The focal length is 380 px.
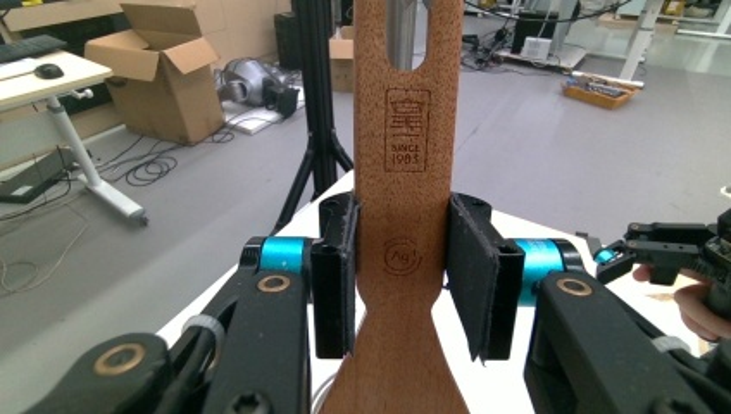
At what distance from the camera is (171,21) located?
204.1cm

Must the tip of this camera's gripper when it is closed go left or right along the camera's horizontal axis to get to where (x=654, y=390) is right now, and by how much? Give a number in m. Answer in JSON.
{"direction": "right", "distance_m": 0.027}

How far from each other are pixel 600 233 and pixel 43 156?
2.73 m

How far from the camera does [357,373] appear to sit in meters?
0.10

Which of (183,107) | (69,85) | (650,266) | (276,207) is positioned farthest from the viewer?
(183,107)

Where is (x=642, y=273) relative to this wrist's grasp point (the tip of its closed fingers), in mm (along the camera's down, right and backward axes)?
(51, 234, -213)

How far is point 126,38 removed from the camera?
2074 millimetres

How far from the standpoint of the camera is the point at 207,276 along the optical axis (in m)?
1.35

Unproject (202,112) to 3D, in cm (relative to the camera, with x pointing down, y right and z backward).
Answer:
(-54.1, -93.8, -214.2)

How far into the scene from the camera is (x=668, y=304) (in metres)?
0.49

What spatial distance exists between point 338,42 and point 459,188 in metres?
1.43

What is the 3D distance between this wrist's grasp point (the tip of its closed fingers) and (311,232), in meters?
0.52

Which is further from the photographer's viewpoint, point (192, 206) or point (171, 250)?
point (192, 206)

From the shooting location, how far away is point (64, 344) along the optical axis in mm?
1138

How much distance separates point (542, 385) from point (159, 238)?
1689mm

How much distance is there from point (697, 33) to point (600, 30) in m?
1.09

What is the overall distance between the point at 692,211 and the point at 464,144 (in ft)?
3.60

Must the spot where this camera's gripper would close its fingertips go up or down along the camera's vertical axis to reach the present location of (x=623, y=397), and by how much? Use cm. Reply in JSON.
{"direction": "down", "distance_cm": 1.7}

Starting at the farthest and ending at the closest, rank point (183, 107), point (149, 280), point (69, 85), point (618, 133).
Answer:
1. point (618, 133)
2. point (183, 107)
3. point (149, 280)
4. point (69, 85)

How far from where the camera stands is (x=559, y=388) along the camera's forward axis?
0.07 meters

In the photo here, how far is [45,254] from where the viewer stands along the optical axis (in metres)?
1.45

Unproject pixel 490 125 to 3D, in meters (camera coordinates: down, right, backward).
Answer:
(-0.519, 0.788, -2.365)

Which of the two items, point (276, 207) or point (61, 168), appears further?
point (61, 168)

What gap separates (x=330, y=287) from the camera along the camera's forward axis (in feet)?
0.24

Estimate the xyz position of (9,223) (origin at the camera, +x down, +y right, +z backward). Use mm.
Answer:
(70, -1530, -1595)

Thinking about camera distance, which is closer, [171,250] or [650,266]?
[650,266]

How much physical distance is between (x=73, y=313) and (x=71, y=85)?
0.74 metres
